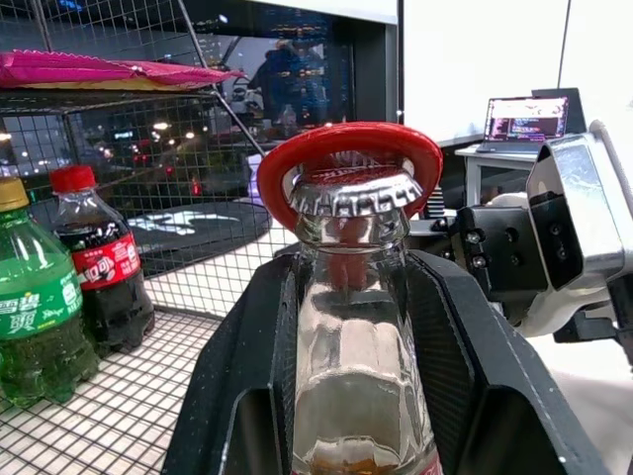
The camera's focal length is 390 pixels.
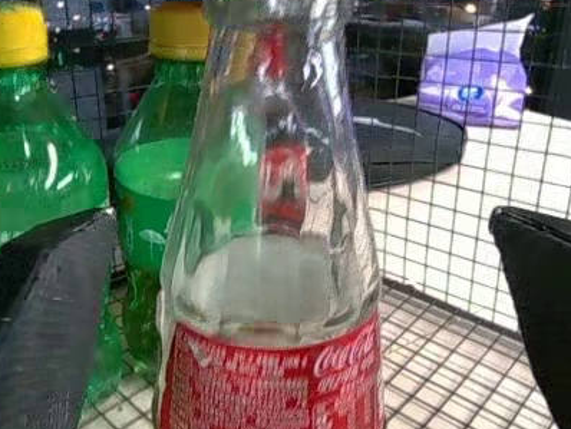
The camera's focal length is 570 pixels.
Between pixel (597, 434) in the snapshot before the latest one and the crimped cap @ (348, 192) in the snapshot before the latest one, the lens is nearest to the crimped cap @ (348, 192) in the snapshot before the latest one.
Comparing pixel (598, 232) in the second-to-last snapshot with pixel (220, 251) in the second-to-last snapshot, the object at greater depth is pixel (220, 251) in the second-to-last snapshot.
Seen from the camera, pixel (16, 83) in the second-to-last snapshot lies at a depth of 15.6 cm.
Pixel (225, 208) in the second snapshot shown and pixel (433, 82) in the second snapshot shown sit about 66.3 cm from each other.
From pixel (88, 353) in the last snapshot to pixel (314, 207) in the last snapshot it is 5.2 cm.
